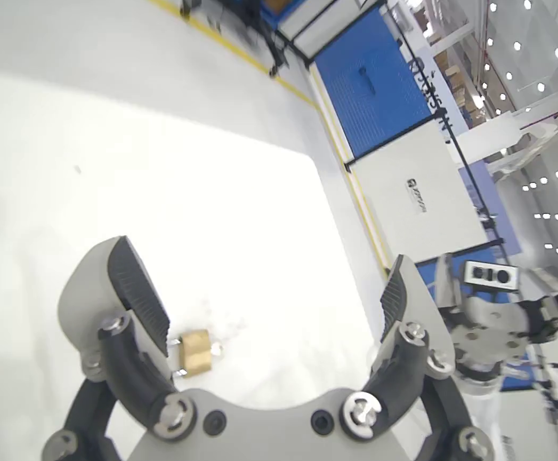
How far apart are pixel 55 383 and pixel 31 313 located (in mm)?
58

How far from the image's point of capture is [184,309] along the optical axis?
285mm

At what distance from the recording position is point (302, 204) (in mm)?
589

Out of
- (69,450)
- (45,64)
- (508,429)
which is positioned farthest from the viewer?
(508,429)

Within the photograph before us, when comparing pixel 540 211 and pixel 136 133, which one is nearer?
pixel 136 133

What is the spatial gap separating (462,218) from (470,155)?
295.1cm

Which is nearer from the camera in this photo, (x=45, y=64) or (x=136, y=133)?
(x=136, y=133)

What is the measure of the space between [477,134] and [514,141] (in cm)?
59.4

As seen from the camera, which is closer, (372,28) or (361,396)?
(361,396)

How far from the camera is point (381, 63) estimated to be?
2604mm

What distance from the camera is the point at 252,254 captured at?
0.40m

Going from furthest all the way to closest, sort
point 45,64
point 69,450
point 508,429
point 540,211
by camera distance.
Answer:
1. point 540,211
2. point 508,429
3. point 45,64
4. point 69,450

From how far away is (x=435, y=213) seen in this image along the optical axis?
2.46 m

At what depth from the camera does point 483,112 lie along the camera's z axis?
4864mm

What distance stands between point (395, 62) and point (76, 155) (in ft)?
10.09

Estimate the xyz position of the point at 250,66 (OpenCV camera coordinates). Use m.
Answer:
(-0.233, -1.344, 2.147)

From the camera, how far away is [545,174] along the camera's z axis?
4.62 m

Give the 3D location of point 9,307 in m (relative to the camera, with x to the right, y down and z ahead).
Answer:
(-0.206, 0.057, 0.175)

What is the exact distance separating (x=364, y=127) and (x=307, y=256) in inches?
104.99

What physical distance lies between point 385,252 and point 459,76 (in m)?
4.61

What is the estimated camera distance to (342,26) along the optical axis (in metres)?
2.76

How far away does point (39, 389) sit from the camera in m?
0.17

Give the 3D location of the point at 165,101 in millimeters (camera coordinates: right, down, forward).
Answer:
(-580, -657, 1312)
